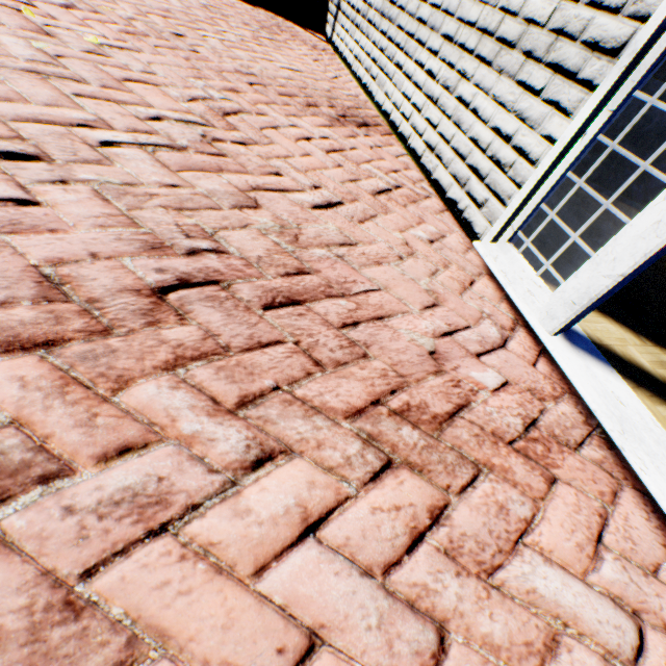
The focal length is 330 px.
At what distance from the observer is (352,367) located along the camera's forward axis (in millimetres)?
1231

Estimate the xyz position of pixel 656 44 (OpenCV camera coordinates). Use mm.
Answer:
(1264, -1130, 1303)

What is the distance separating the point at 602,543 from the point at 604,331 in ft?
3.80

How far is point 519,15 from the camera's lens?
186cm

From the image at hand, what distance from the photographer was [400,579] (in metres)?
0.85

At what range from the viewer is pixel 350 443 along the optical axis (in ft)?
3.41

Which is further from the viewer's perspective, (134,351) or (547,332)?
(547,332)

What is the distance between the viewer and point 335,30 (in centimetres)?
473

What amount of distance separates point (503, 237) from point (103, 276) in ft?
6.51

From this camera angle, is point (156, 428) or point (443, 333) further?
point (443, 333)

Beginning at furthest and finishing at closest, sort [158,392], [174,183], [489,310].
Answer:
1. [489,310]
2. [174,183]
3. [158,392]

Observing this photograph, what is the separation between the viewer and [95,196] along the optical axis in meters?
1.34

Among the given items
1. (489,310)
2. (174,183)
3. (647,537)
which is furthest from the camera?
(489,310)

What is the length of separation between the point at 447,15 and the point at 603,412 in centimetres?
287

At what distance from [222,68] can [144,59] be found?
65 cm

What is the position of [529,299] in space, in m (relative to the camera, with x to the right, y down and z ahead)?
(1.01, -0.17, 1.71)

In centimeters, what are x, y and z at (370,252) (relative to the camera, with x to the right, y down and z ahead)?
(20, -43, 176)

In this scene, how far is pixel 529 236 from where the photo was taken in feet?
7.77

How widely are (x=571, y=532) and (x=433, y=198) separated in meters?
2.21

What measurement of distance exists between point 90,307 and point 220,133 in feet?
4.92

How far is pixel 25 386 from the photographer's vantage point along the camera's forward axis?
841 mm

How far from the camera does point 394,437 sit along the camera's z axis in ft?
3.63
